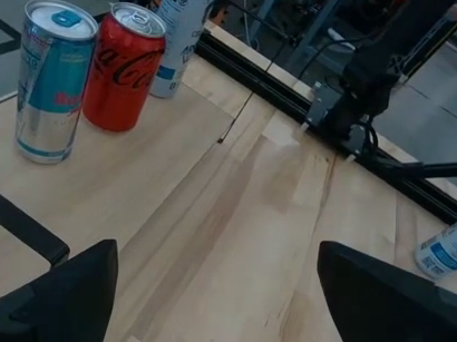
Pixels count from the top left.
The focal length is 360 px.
Prompt: to point at the canned beverage at (x=60, y=27) how must the gripper move in left right and up down
A rough figure will do.
Response: Left 11 centimetres, up 8 centimetres

Prompt: Measured only along the gripper's pointing direction, how far away from the fingertips is the canned beverage at (x=60, y=27)? A rough figure will do.
Response: 19 centimetres

